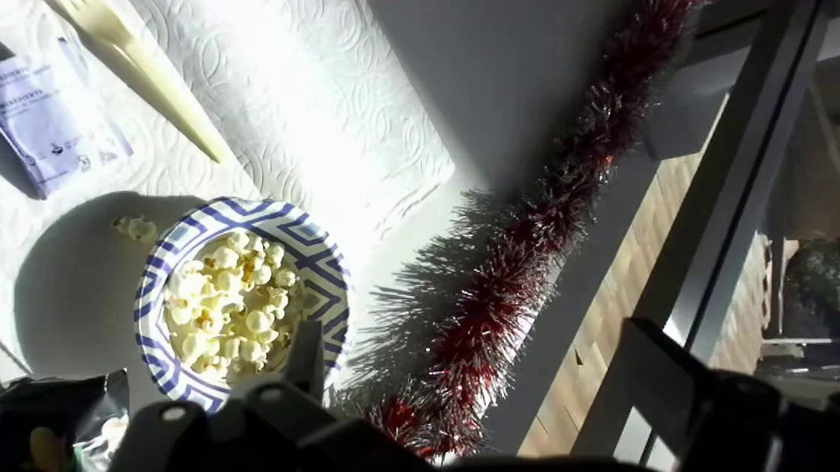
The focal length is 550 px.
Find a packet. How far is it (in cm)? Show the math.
Pixel: (32, 94)
Endpoints: (2, 134), (87, 86)
Size in pixels = √((87 − 2)² + (134 − 86)²) = 98 px
Real size ≈ 5.4 cm
Depth = focal length × real size ÷ size in pixels = 550 × 5.4 ÷ 98 = 30.3 cm
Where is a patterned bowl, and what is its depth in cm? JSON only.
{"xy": [271, 219], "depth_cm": 35.7}
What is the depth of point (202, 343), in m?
0.35
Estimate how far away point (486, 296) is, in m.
0.50
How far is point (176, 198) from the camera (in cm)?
35.4
